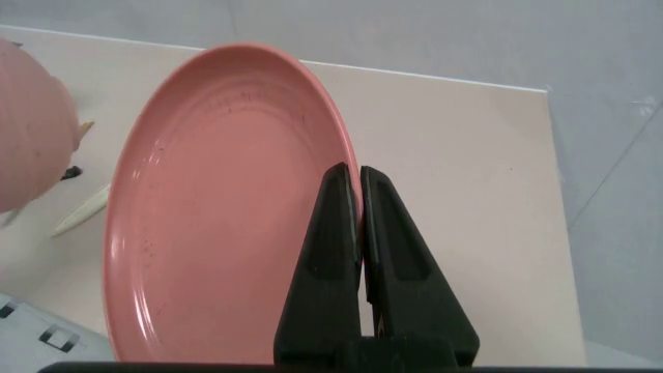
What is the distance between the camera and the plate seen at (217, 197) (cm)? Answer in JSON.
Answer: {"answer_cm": 17.8}
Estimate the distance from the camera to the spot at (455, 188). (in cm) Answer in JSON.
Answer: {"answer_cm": 46.1}
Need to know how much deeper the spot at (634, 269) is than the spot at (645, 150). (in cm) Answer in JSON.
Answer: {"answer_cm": 19.4}
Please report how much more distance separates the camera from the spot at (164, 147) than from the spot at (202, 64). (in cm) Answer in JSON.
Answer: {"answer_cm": 3.0}
